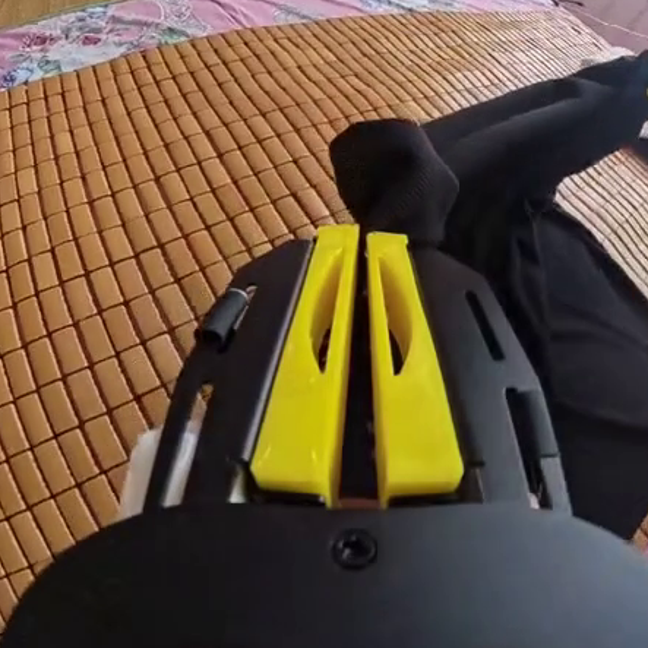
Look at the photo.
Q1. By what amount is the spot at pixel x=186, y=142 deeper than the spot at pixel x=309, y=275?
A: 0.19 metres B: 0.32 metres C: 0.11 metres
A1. B

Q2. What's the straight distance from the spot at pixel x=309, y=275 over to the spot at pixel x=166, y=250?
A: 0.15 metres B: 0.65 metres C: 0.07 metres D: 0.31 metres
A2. D

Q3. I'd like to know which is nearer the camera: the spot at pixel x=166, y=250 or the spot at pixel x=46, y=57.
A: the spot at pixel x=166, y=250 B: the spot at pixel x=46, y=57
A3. A

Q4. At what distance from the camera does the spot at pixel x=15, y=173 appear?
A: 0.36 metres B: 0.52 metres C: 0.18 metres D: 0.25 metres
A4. A

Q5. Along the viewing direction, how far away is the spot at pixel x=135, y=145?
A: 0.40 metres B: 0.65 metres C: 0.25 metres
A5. A

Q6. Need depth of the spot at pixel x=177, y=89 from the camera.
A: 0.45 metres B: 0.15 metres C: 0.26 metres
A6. A

